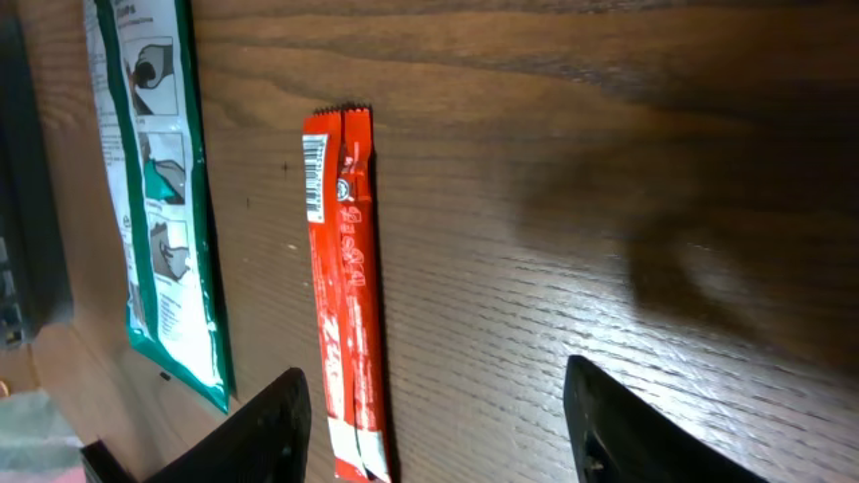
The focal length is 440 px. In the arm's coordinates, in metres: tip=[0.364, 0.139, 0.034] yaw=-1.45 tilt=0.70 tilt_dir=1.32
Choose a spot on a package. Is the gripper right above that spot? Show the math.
Package: at (338, 129)
Going straight down, the gripper lands at: (521, 333)
Error right in the picture ≈ -0.070 m
Error up in the picture ≈ 0.061 m
Picture right, in the arm's axes = (cos(yaw), sin(yaw)) = (cos(-1.45), sin(-1.45)) = (0.121, -0.993)
Picture up, in the arm's axes = (-sin(yaw), cos(yaw)) = (0.993, 0.121)
Move = error right · picture right + error up · picture up = -0.070 · (0.121, -0.993) + 0.061 · (0.993, 0.121) = (0.052, 0.077) m
Goal = tip + move = (0.364, 0.139) + (0.052, 0.077) = (0.416, 0.216) m
Length of the move = √(0.052² + 0.077²) = 0.093 m
Lined up (within 0.02 m)? 0.093 ≥ 0.02, so no
